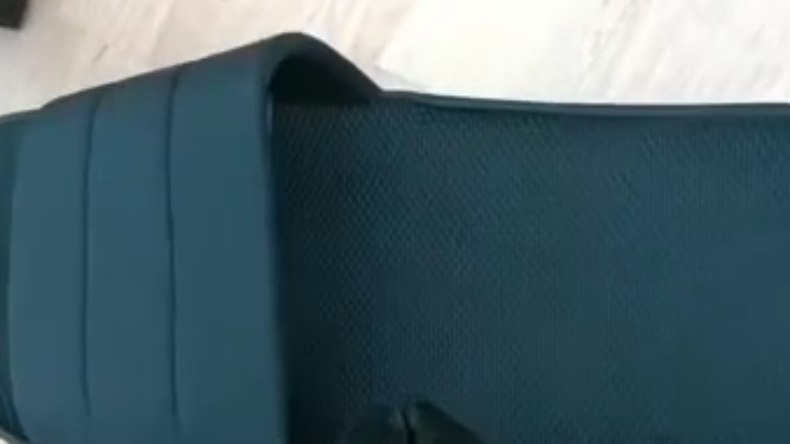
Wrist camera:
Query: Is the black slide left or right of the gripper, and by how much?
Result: 2.4 inches right.
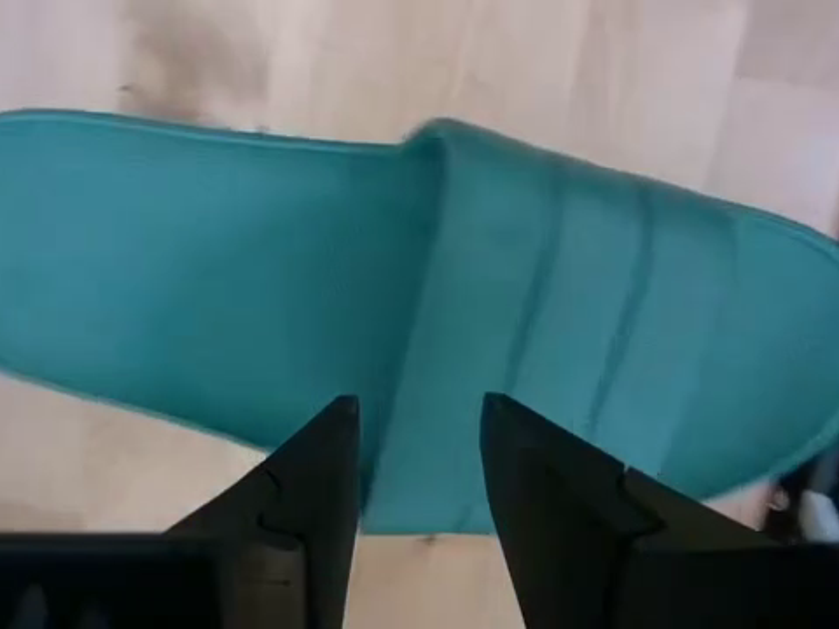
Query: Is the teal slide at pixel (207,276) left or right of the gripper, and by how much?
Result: 1.9 inches left.
